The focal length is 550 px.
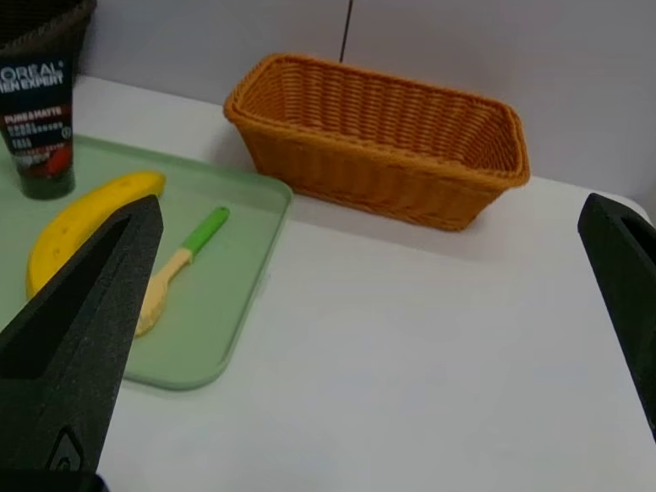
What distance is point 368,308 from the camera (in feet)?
1.47

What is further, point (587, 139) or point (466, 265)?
point (587, 139)

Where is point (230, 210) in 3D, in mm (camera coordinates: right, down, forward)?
(-92, -34, 518)

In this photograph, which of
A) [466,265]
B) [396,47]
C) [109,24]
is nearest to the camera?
[466,265]

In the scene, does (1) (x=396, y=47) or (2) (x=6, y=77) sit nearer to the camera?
(2) (x=6, y=77)

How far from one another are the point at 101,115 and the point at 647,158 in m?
0.64

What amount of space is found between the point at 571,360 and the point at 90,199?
410mm

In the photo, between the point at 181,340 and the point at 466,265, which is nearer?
the point at 181,340

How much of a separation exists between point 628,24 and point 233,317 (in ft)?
1.64

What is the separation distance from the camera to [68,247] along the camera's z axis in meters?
0.40

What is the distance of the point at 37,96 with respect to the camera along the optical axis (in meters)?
0.45

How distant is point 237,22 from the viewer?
0.63 meters

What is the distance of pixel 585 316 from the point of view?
1.591 feet

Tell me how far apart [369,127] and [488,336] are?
310 mm

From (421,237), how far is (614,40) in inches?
11.86

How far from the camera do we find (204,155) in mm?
588

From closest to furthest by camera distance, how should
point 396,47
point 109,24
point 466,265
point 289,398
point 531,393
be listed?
point 289,398 < point 531,393 < point 466,265 < point 396,47 < point 109,24

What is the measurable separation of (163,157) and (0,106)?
0.525 feet

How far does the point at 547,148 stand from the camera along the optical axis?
2.185ft

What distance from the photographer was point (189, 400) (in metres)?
0.36

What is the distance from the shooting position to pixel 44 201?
0.48m

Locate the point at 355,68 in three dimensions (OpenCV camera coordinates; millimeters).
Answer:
(31, -203, 626)

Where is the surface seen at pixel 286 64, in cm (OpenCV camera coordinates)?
(-4.8, -20.9, 62.7)
